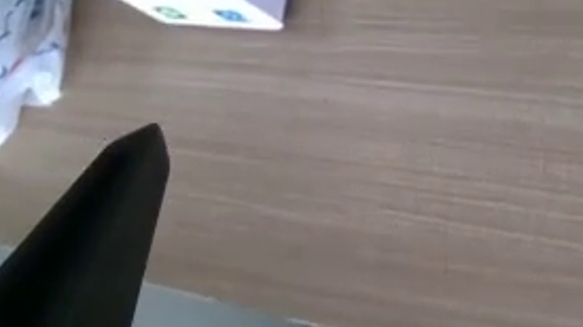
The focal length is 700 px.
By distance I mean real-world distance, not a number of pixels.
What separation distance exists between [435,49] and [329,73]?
6.2 cm

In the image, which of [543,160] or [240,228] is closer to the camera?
[543,160]

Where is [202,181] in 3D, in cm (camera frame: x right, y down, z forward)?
(-5.1, 1.1, 42.2)

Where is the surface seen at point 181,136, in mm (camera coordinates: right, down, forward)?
(-65, -16, 434)

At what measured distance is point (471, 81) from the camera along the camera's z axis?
34.0cm

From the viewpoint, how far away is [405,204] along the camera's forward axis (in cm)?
35.2

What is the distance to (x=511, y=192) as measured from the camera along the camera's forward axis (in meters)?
0.324

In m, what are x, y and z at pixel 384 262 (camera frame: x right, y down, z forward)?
(0.049, 0.051, 0.356)

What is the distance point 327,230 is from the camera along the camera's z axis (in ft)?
1.229

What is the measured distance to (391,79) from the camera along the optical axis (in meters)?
0.363

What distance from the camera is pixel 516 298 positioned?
0.319 m

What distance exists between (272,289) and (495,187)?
0.453ft

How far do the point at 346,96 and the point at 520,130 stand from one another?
0.097 meters

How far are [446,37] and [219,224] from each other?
0.169 meters

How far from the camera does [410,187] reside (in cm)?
35.2

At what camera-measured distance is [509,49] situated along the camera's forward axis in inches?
13.05

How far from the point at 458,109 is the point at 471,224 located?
5.8cm

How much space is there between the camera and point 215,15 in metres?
0.401

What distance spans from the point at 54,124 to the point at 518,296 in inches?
13.07
